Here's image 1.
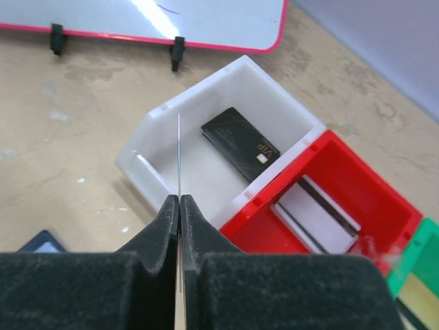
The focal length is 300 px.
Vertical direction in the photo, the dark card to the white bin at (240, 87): up.
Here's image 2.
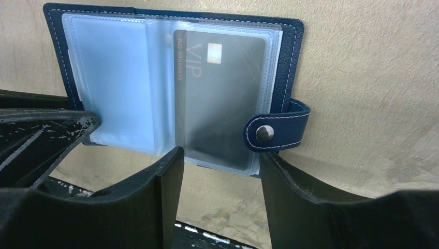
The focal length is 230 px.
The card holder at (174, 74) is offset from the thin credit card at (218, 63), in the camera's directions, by 28 mm to the left, 4 mm down and 11 mm forward.
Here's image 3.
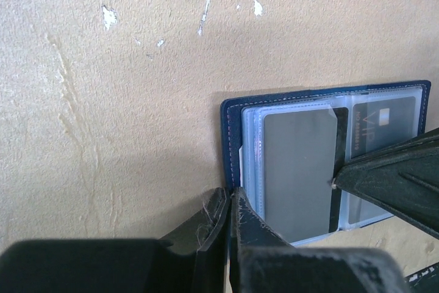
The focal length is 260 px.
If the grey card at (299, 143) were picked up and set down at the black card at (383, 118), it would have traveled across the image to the right.
